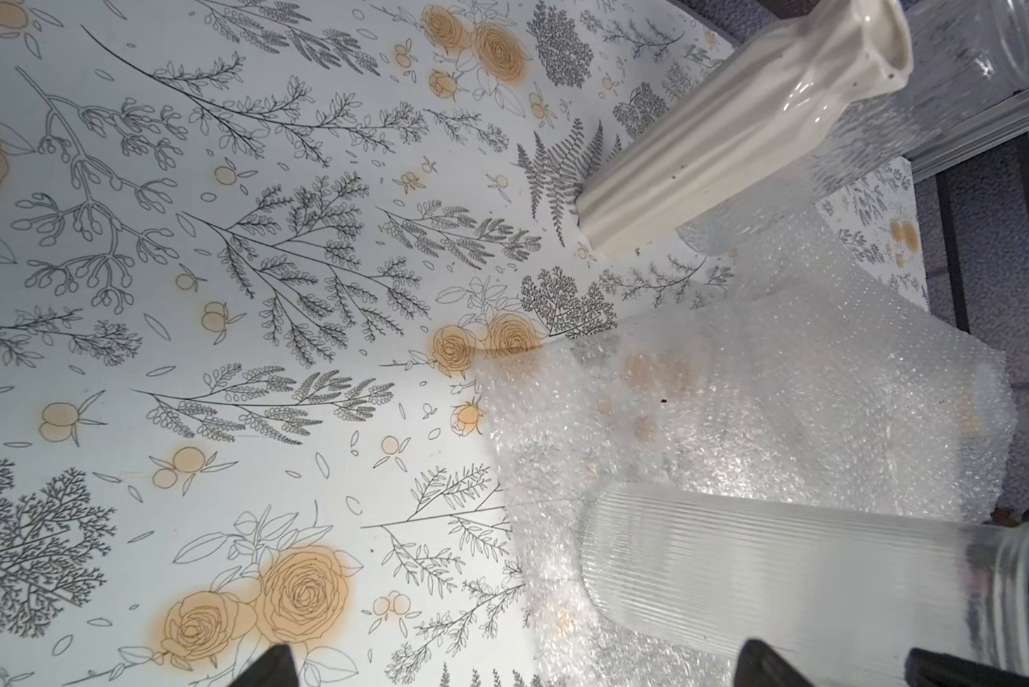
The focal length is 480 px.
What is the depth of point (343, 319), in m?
0.252
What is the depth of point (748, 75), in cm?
22.4
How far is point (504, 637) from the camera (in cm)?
27.2
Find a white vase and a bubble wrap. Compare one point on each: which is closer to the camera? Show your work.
White vase: pixel (834, 57), depth ≈ 20.3 cm
Bubble wrap: pixel (806, 392), depth ≈ 45.1 cm
Depths: 20.3 < 45.1
Closer: white vase
